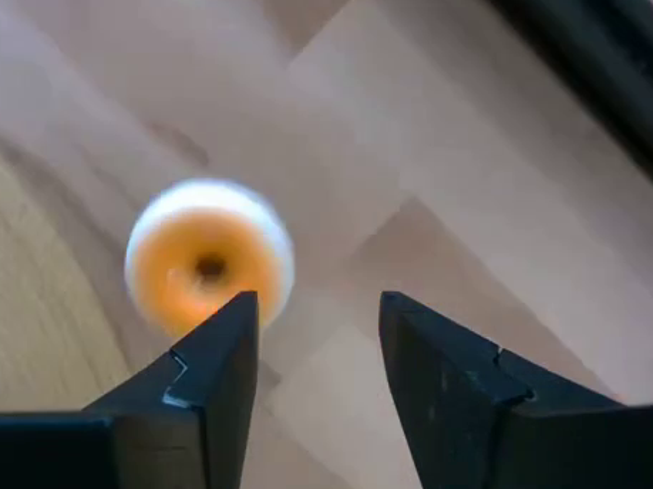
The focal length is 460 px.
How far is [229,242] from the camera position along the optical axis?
126 mm

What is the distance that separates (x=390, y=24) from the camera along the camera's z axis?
0.14 m

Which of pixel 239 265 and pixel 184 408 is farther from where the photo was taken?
pixel 239 265

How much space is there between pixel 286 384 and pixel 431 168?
8.6 centimetres

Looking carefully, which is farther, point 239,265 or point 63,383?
point 63,383

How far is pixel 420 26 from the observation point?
139mm

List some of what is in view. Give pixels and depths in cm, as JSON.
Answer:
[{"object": "orange donut", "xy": [209, 269], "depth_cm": 12.7}]

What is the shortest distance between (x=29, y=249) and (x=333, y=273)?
0.328ft

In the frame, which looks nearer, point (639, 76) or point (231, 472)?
point (231, 472)

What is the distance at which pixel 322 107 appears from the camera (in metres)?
0.14

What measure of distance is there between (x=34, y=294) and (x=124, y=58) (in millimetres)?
82

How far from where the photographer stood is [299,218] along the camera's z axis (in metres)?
0.15

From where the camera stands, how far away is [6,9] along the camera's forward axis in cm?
12.9

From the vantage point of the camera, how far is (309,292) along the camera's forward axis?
0.500 ft

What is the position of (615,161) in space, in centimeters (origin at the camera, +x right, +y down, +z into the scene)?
(8.9, -2.6, 15.1)

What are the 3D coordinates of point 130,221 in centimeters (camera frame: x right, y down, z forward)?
(-6.4, -0.8, 14.4)

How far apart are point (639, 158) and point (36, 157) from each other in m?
0.19

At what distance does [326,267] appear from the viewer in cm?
15.1
